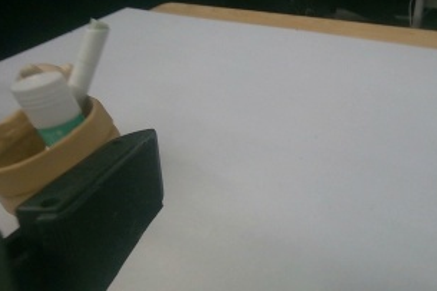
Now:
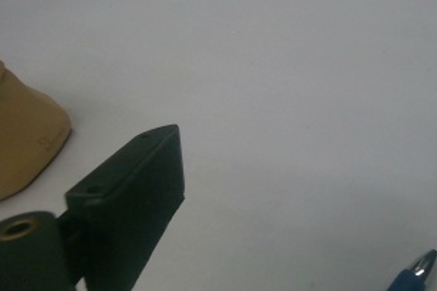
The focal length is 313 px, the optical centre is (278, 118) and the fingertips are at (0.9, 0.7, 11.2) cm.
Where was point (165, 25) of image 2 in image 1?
[233, 89]
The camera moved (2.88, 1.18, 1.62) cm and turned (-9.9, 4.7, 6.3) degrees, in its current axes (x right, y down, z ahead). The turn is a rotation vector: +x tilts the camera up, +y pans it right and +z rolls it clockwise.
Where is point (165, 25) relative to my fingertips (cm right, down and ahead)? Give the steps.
Same point in image 1: (233, 89)
Lens distortion: small
Without the rotation = (233, 89) rotated by (9.9, -4.7, -6.3) degrees = (198, 39)
Disparity in x = 198 − 165 = 33 px
Pixels from centre = 198 − 278 = -80 px
Depth = (focal length × move right − pixels from centre × move ahead) / disparity = (313 × 2.88 − (-80) × 1.62) / 33 = (901.44 − (-129.6)) / 33 = 1031.04 / 33 = 31.2 cm
Right of the camera = (x − centre x) × depth / focal length = (165 − 278) × 31.2 / 313 = -11.3 cm
Down from the camera = (y − centre y) × depth / focal length = (25 − 118) × 31.2 / 313 = -9.3 cm
From the fingertips = (right, down, depth) − fingertips = (-11.3, -9.3, 31.2) − (0.9, 0.7, 11.2) = (-12.2, -10.0, 20.0) cm
Between the fingers? no
